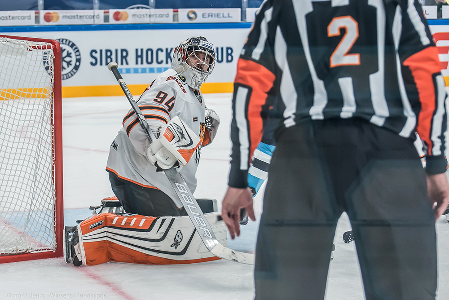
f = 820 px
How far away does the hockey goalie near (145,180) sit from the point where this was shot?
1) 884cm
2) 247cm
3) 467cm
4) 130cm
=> 3
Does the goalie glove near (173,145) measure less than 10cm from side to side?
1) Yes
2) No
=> 2
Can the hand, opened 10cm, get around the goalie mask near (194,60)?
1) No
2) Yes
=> 1
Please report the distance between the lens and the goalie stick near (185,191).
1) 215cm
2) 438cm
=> 2
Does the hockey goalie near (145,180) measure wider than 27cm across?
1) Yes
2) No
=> 1
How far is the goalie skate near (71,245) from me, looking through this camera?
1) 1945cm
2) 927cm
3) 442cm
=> 3
